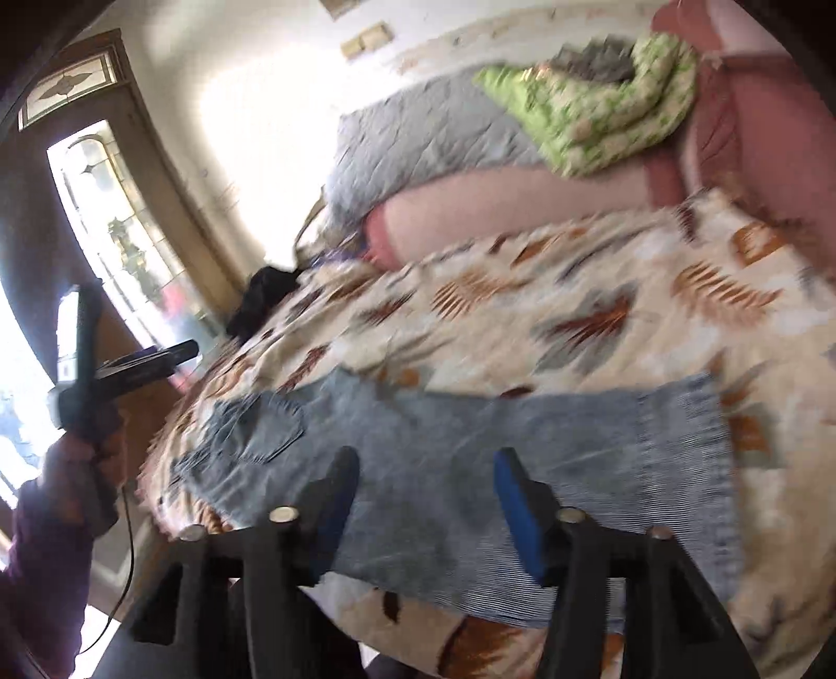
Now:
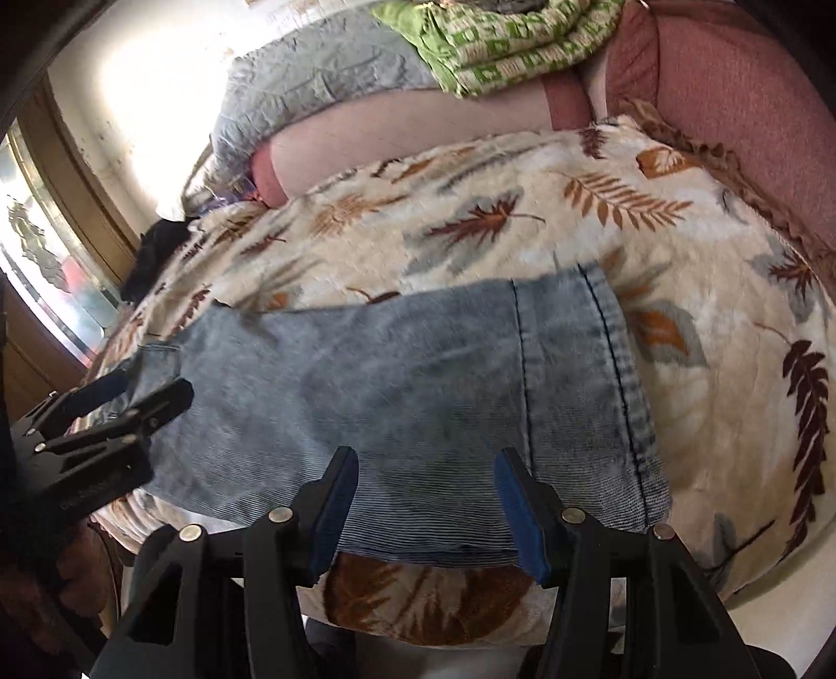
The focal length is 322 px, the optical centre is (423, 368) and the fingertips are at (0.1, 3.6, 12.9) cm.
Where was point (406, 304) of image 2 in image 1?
[546, 405]
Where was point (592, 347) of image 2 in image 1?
[700, 456]
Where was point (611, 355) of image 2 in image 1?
[714, 464]
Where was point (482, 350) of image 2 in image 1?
[612, 455]
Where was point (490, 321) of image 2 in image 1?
[619, 428]
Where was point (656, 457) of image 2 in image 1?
[735, 550]
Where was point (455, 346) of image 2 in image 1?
[590, 449]
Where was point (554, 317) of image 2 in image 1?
[672, 427]
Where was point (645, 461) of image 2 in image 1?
[724, 553]
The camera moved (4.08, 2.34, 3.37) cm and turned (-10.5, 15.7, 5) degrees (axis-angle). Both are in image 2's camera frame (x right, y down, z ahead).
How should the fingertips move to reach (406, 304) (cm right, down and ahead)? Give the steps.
In image 1: (546, 405)
Lens distortion: too large to triangulate
Estimated depth ≈ 23.0 cm
Right of the camera = (x - centre x) × depth / focal length = (406 - 423) × 23.0 / 322 = -1.2 cm
Down from the camera = (y - centre y) × depth / focal length = (304 - 368) × 23.0 / 322 = -4.6 cm
Offset = (right, down, depth) - fingertips = (-1.2, -4.6, 23.0) - (0.1, 3.6, 12.9) = (-1.3, -8.2, 10.1) cm
Would the fingertips close on that exact spot? no
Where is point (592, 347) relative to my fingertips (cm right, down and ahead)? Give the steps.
In image 1: (700, 456)
Lens distortion: too large to triangulate
Estimated depth ≈ 16.0 cm
Right of the camera ≈ 9.3 cm
Down from the camera ≈ -1.2 cm
Offset = (right, down, depth) - fingertips = (9.3, -1.2, 16.0) - (0.1, 3.6, 12.9) = (9.2, -4.8, 3.1) cm
Would the fingertips close on that exact spot? no
